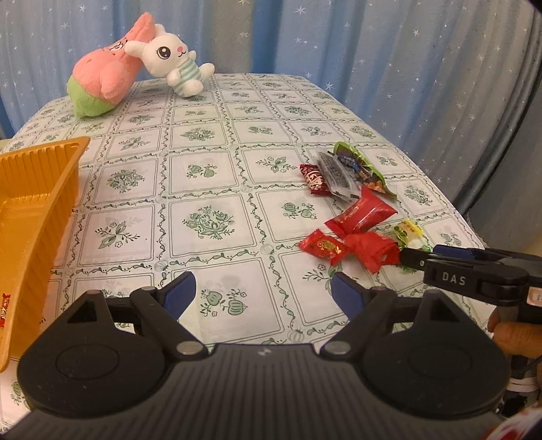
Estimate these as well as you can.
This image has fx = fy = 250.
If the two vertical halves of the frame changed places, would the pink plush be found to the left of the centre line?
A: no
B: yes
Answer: A
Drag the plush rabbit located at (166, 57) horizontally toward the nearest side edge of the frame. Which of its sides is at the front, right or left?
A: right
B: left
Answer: B
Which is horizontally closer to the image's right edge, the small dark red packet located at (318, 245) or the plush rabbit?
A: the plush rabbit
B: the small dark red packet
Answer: B
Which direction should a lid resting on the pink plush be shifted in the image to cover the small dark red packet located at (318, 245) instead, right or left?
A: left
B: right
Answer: B
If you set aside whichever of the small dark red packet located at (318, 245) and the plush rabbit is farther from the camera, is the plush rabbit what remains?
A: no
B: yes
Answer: A
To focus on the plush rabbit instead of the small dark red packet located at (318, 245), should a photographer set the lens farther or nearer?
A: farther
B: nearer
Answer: A
